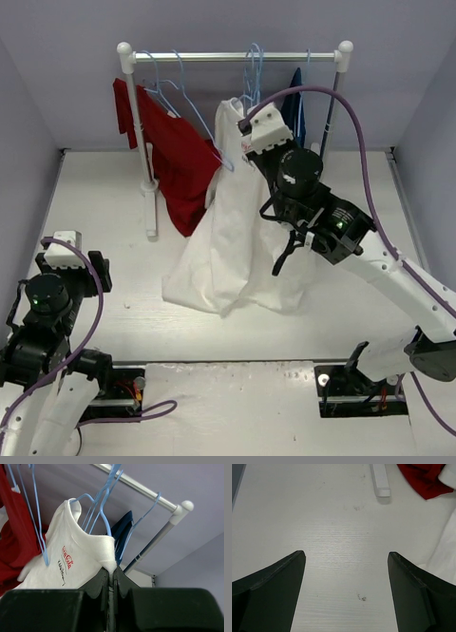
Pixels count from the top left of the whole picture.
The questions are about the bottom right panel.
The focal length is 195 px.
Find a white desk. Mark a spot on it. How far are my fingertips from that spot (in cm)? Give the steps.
Where the fingertips would meet: pixel (345, 555), depth ≈ 14.9 cm
White desk: pixel (309, 510), depth ≈ 42.2 cm
Ahead = object depth - fingertip depth = 42.2 - 14.9 = 27.3 cm
Right of the fingertips ≈ -8.7 cm
Down from the fingertips ≈ -6.6 cm
Straight-line distance = sqrt(ahead^2 + right^2 + down^2) = sqrt(27.3^2 + (-8.7)^2 + (-6.6)^2) = 29.4 cm
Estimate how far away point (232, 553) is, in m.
0.383
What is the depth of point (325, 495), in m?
0.436
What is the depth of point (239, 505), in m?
0.424
